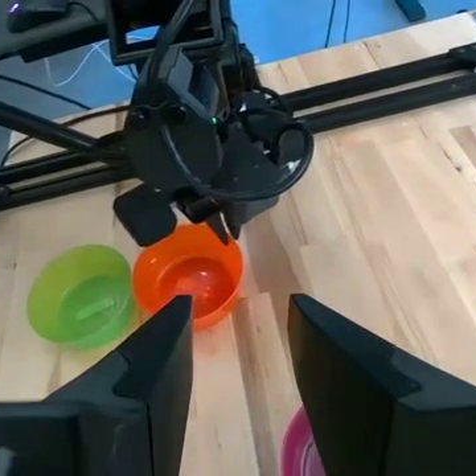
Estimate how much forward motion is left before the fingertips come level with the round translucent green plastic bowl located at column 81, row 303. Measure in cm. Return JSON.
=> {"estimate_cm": 34.1}
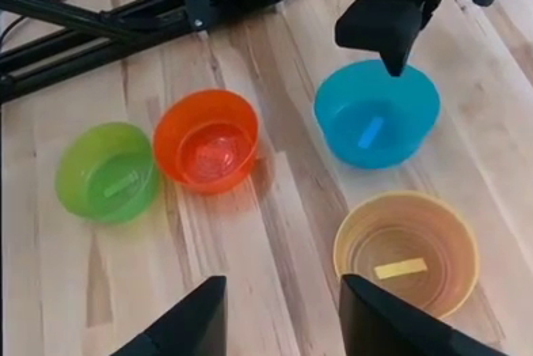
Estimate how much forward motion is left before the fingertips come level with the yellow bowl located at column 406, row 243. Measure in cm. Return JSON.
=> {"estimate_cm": 29.0}
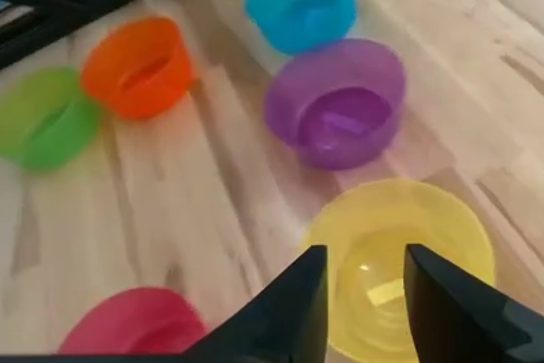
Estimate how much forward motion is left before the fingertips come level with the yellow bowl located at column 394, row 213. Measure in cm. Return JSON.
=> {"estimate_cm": 19.6}
